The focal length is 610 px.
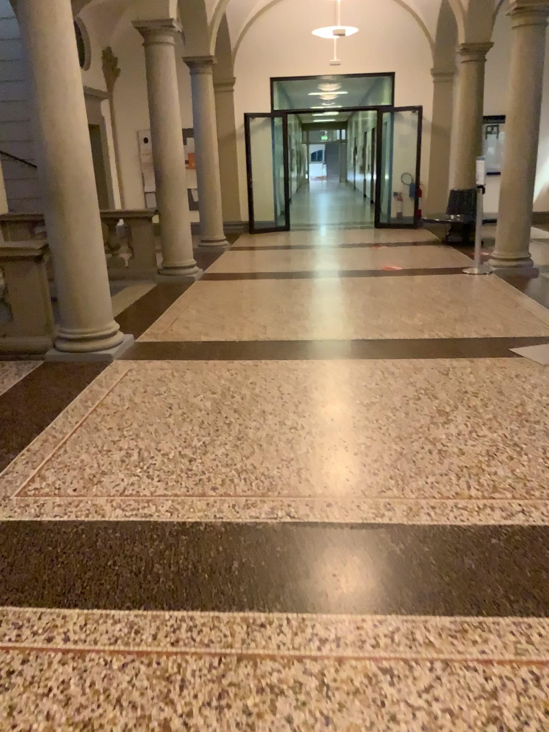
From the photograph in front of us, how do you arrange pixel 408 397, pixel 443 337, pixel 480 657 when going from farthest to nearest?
pixel 443 337 > pixel 408 397 > pixel 480 657

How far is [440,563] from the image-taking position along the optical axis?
225cm

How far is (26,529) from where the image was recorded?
8.34 feet

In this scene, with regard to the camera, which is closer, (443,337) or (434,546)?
(434,546)

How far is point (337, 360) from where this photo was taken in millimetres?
4512

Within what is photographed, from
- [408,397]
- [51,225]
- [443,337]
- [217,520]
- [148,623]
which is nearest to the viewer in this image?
[148,623]

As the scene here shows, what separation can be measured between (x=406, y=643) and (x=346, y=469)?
111 cm

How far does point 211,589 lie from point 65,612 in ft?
1.61

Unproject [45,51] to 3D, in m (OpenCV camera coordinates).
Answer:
(-1.53, -2.06, 4.11)

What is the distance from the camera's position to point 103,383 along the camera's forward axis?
4.17 meters

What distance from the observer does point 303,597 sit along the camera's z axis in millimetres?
2084

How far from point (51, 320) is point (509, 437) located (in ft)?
11.2

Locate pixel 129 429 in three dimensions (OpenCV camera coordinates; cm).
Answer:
(-82, 40, 345)

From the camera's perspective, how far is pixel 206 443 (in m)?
3.25

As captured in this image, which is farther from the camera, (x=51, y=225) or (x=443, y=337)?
(x=443, y=337)

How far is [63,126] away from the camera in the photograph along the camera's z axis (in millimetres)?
4270

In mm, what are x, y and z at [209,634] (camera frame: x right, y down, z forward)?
(-205, 880, 1938)

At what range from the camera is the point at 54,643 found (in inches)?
75.6

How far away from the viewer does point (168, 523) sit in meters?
2.56

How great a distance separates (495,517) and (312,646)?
103 centimetres

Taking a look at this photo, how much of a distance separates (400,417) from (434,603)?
1559 mm

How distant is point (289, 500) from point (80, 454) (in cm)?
118

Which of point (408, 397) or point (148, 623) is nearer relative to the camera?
point (148, 623)
